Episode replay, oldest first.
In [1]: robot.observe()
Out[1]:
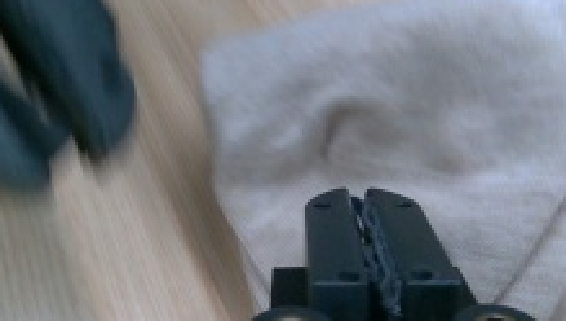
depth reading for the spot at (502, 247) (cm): 10.2
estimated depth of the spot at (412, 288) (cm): 6.4
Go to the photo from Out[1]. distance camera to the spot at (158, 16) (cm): 20.7
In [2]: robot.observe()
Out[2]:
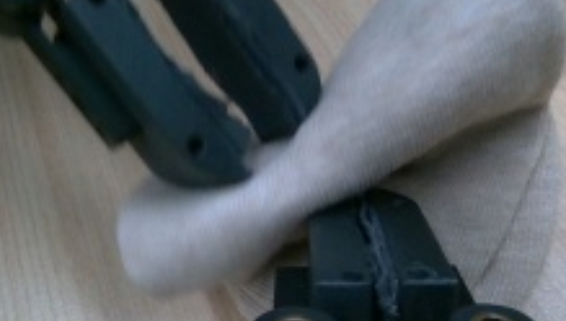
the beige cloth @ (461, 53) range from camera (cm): 7.6
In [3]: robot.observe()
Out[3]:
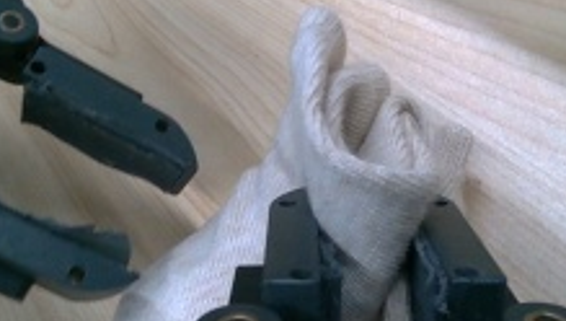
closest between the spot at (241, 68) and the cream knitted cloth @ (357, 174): cream knitted cloth @ (357, 174)
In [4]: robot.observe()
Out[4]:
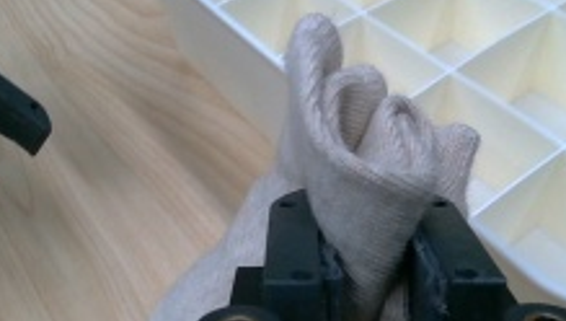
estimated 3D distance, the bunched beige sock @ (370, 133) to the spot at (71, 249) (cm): 20.5
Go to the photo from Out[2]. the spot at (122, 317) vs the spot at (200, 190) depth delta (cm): 3.7
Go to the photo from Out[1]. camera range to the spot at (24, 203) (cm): 16.2
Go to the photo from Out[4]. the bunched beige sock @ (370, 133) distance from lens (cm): 9.4
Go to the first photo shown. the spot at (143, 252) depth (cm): 14.5
